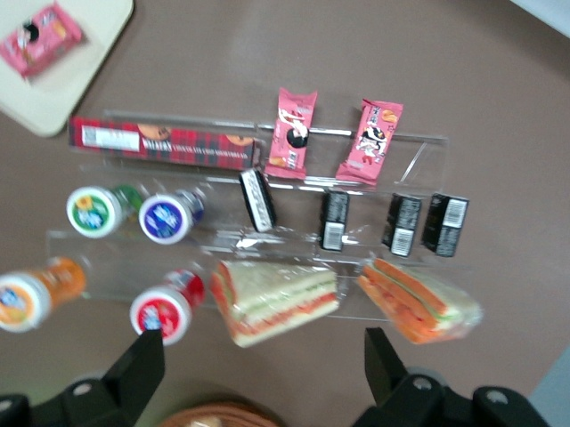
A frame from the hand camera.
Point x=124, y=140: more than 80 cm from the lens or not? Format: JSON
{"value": false}
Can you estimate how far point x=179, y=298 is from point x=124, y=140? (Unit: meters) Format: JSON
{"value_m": 0.220}
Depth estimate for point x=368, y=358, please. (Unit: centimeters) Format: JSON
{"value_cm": 13.2}
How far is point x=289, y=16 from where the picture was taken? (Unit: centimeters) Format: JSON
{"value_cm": 51.1}
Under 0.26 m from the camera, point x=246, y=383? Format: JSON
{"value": false}
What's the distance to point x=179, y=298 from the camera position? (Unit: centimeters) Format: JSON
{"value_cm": 34.1}
